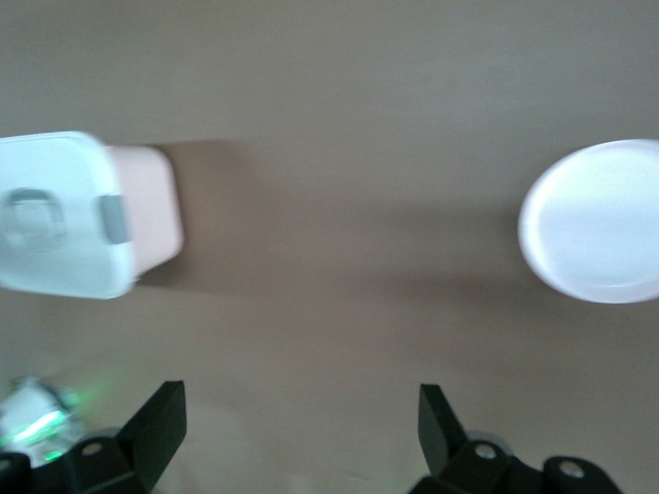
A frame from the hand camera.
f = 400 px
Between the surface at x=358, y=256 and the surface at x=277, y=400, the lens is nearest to the surface at x=358, y=256.
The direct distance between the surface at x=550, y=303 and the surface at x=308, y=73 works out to 44cm.
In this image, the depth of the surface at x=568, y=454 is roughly 53cm.
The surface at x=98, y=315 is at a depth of 84cm.
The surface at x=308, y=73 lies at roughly 54cm from the camera.
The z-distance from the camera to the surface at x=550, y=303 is 50cm.
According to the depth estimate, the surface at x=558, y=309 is 50cm from the camera.
